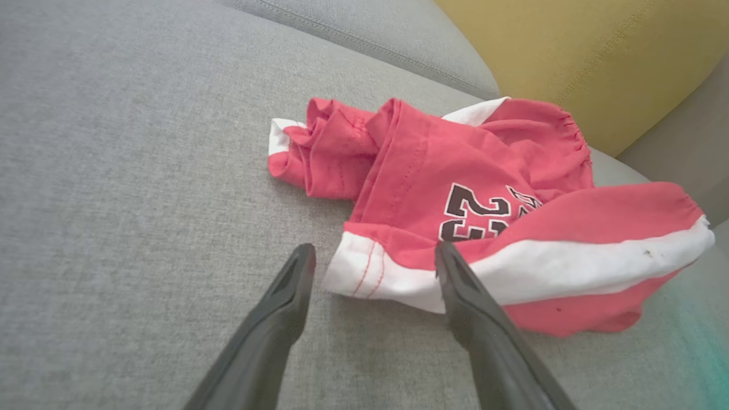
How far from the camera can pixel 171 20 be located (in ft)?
0.74

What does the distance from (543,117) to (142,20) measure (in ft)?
1.07

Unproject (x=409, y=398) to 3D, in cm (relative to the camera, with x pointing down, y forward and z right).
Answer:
(7.6, 11.3, 1.8)

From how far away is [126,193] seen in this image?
12.2 cm

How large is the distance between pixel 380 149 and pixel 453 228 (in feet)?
0.16

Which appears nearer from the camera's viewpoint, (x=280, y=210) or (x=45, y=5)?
(x=280, y=210)

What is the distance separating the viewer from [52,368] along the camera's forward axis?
8.2cm

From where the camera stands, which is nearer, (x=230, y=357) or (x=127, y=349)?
(x=230, y=357)

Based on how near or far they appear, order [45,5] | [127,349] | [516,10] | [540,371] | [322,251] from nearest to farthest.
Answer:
[540,371]
[127,349]
[322,251]
[45,5]
[516,10]

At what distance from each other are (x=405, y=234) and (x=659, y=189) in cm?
20.7

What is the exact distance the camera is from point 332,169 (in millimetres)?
142

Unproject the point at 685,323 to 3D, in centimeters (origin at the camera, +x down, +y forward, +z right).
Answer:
(9.8, 22.7, 26.9)

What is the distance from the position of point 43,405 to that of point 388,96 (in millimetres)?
266

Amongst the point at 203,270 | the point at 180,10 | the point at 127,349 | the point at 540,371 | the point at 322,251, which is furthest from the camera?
the point at 180,10

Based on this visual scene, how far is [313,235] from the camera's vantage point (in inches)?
5.59

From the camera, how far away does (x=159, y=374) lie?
0.297 ft

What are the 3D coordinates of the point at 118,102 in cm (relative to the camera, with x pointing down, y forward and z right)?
(-5.0, 15.1, -12.0)

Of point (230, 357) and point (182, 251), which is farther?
point (182, 251)

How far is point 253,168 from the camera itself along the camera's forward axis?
0.506ft

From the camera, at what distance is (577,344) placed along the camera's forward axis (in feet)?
0.54

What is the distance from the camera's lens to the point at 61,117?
13.3cm

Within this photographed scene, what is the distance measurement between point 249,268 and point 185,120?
0.09m

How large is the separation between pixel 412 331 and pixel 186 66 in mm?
199
